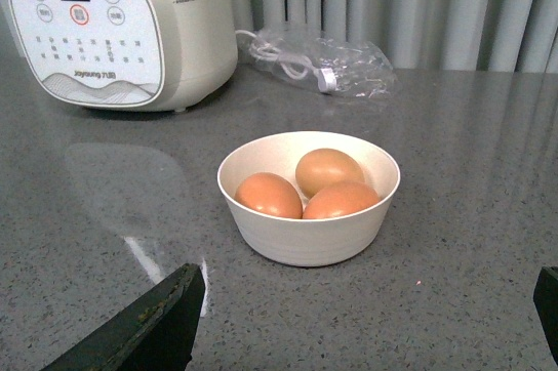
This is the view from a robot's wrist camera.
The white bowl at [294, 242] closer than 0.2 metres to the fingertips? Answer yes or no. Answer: Yes
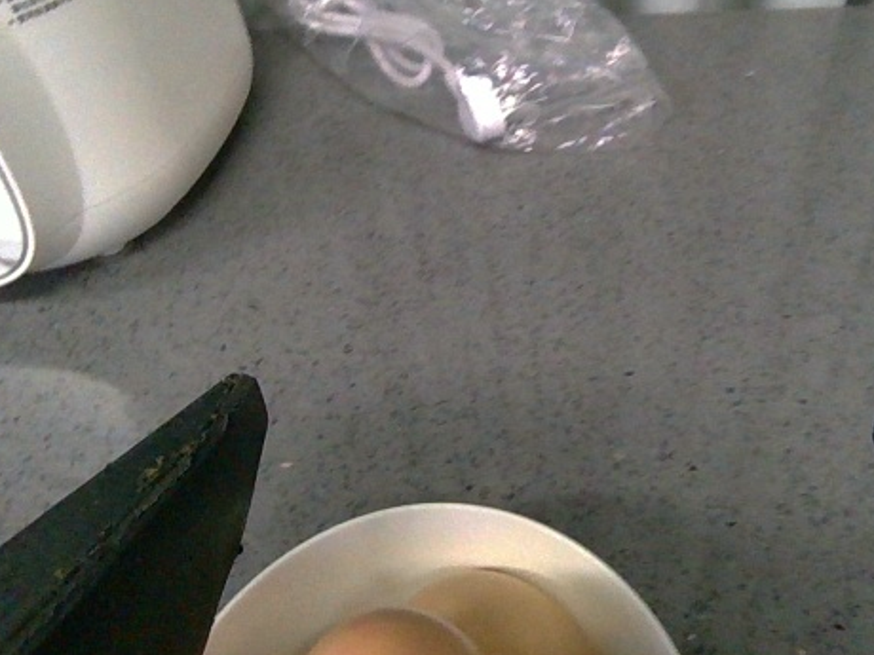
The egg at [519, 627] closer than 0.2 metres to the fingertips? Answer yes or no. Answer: Yes
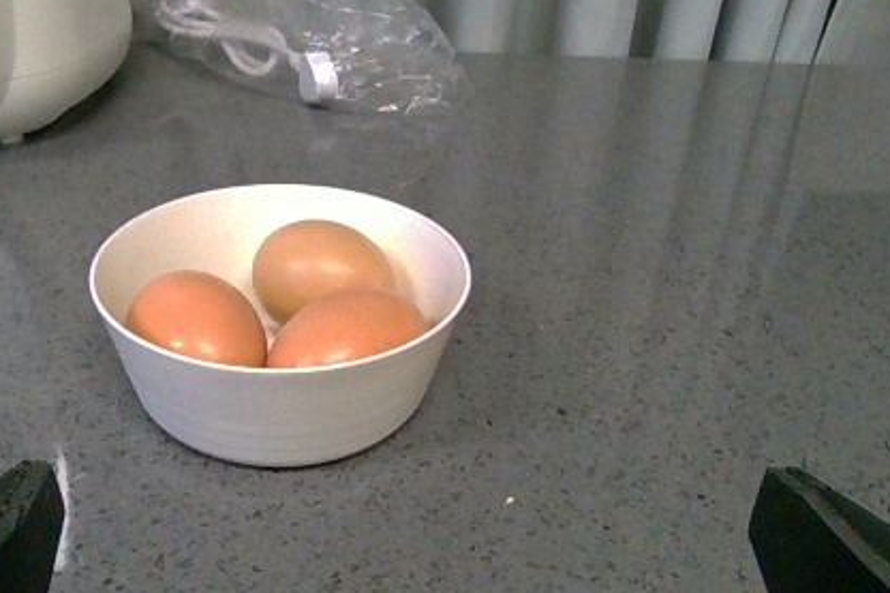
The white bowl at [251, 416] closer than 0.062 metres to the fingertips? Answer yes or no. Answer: No
